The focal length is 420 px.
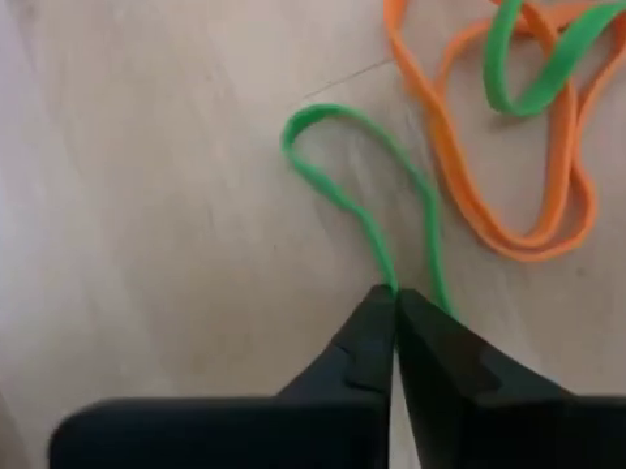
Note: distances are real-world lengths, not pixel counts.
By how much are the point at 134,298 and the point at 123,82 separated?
53mm

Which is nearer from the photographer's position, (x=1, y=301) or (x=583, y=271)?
(x=583, y=271)

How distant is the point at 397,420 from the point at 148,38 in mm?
111

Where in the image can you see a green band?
(364, 194)

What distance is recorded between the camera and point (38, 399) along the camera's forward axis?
11.7 cm

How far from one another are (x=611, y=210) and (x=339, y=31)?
76 mm

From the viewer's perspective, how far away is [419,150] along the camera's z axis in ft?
0.319

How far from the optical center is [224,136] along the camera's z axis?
10.3 centimetres

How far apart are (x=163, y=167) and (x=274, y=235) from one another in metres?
0.032

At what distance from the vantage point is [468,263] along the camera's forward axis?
3.86 inches

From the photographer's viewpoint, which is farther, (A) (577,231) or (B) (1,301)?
(B) (1,301)

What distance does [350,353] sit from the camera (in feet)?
0.231

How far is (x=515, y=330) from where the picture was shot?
9.8 centimetres

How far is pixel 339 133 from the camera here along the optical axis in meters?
0.099

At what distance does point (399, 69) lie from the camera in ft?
0.315

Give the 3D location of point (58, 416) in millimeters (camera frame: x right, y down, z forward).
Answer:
(-66, 48, 116)

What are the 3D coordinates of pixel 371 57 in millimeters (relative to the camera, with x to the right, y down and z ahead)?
(14, -41, 97)
